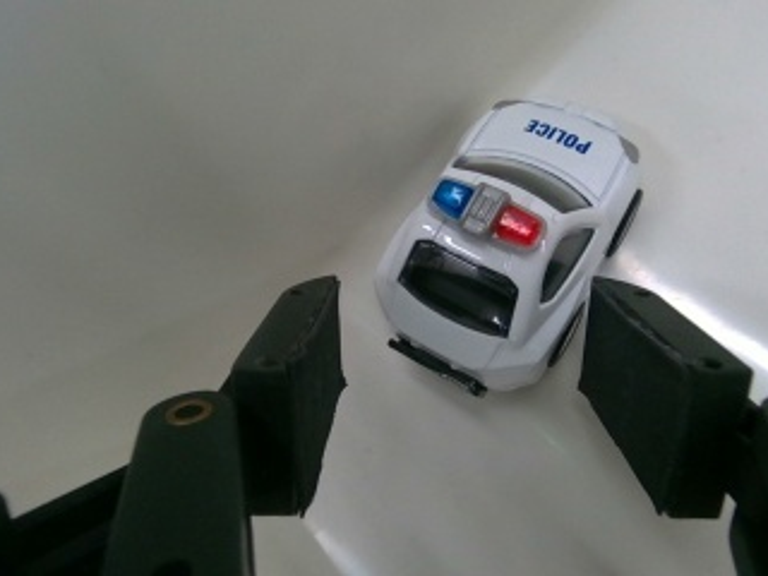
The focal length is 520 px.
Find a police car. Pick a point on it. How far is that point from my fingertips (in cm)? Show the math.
Where the fingertips would meet: at (459, 327), depth ≈ 11.2 cm
Police car: at (512, 248), depth ≈ 9.3 cm
Ahead = object depth − fingertip depth = 9.3 − 11.2 = -1.9 cm
Right of the fingertips ≈ 0.8 cm
Down from the fingertips ≈ -1.5 cm
Total distance = √(ahead² + right² + down²) = √((-1.9)² + 0.8² + (-1.5)²) = 2.5 cm
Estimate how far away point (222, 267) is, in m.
0.109
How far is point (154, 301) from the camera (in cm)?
10.3
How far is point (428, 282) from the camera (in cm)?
10.0
